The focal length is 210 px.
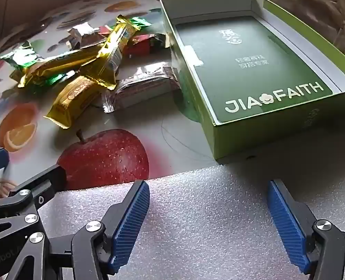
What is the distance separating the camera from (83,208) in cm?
12.9

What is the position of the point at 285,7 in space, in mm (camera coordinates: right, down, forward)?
(315, -388, 465)

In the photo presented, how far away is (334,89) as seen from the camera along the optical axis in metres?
0.156

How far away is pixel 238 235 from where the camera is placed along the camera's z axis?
10.6cm

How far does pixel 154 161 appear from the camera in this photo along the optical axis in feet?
0.487

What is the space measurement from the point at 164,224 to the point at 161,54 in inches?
7.18

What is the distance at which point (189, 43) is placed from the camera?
23.1cm

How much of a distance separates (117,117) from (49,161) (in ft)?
0.238

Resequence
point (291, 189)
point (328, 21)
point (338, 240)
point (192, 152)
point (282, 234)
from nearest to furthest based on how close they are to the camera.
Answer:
point (338, 240)
point (282, 234)
point (291, 189)
point (192, 152)
point (328, 21)

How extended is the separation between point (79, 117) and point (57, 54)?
6.91 inches

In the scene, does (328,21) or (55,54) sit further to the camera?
(328,21)

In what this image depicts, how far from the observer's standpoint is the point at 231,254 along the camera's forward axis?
100mm

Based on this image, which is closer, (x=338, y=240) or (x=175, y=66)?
(x=338, y=240)

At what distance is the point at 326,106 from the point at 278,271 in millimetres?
112

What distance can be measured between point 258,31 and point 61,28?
37.9 centimetres

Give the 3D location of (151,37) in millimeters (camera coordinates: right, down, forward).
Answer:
(-27, -115, 221)

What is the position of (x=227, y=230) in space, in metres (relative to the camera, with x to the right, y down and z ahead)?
(0.029, 0.051, 0.109)

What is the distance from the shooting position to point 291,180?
0.385 feet

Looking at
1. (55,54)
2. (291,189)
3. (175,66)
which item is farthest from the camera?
(55,54)

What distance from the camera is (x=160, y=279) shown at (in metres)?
0.098

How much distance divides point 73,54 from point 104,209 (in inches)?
7.06

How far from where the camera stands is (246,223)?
10.9cm
